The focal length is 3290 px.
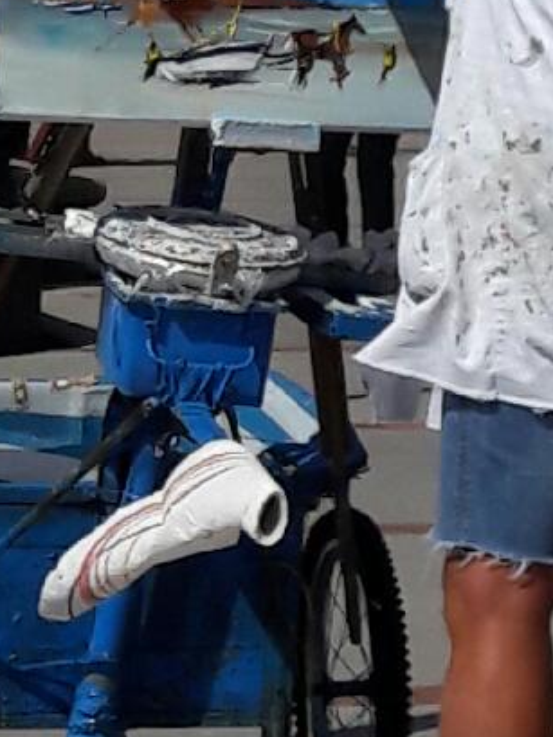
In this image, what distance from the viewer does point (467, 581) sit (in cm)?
457

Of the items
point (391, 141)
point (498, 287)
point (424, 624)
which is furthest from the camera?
point (391, 141)

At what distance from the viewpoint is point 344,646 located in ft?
18.4

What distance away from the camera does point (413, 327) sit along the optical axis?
4.56 m

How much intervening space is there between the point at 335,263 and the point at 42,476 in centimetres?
75

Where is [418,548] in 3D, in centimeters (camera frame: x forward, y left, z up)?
(873, -38, -47)

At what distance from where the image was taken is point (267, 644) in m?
5.32

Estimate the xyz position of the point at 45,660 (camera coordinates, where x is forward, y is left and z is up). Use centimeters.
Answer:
(527, 37, -46)

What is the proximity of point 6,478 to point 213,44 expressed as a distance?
2.72ft

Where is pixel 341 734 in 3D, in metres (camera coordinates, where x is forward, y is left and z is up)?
(5.57, -0.11, -0.61)

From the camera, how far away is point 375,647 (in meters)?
5.49

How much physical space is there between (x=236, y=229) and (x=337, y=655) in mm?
817

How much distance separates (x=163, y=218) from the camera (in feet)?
17.2

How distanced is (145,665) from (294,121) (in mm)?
923

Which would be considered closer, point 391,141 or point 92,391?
point 92,391

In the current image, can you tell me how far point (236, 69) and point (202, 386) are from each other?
62 centimetres

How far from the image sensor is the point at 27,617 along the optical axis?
526 centimetres

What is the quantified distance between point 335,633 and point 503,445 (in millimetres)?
1152

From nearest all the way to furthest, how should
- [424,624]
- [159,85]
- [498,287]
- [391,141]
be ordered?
1. [498,287]
2. [159,85]
3. [424,624]
4. [391,141]

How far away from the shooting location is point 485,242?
4.48m

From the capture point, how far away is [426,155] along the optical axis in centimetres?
460

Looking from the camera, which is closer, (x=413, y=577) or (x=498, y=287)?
(x=498, y=287)
